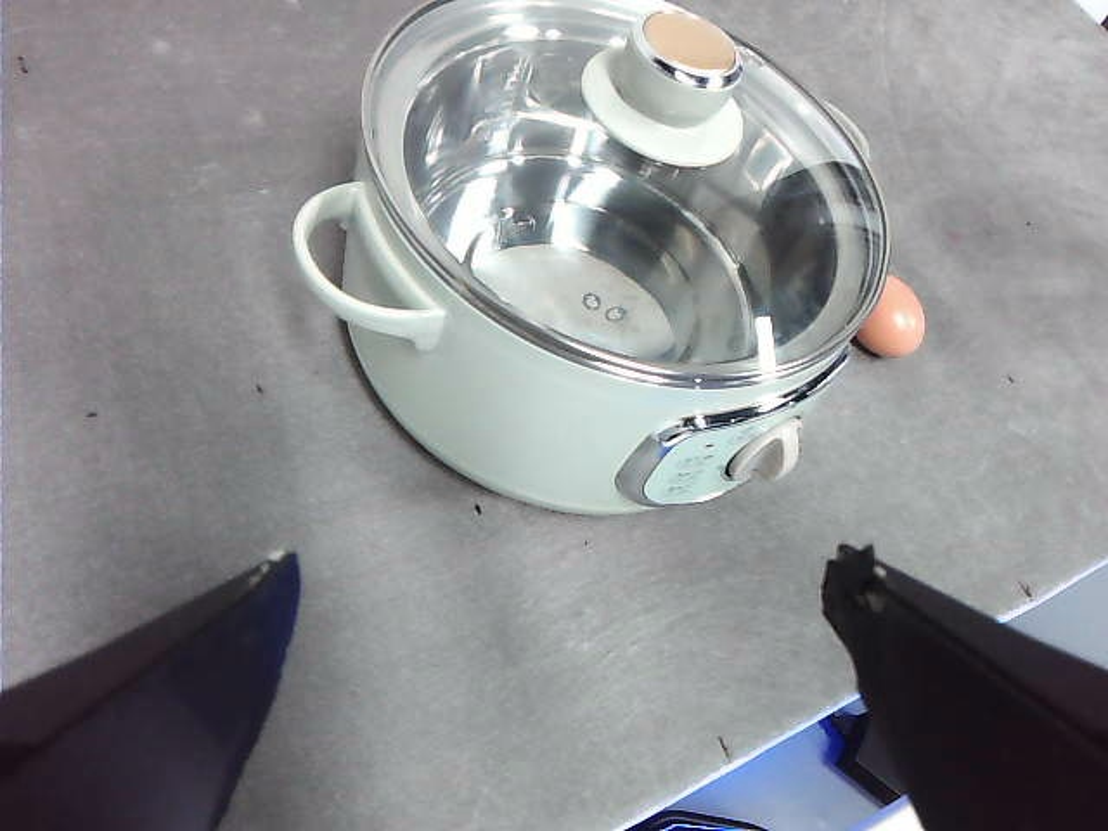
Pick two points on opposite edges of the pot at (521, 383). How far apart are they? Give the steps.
True size: about 21.5 cm
Opposite edges: (362, 114), (822, 390)
Apparent size = sqrt((822 - 362)^2 + (390 - 114)^2) = 536 px
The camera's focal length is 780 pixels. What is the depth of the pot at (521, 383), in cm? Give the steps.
Distance = focal length * true size / apparent size = 780 * 21.5 / 536 = 31.3 cm
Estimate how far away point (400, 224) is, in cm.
29.1
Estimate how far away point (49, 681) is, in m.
0.088
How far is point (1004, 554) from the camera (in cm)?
46.8
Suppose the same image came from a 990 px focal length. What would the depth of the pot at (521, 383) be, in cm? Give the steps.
Distance = focal length * true size / apparent size = 990 * 21.5 / 536 = 39.7 cm
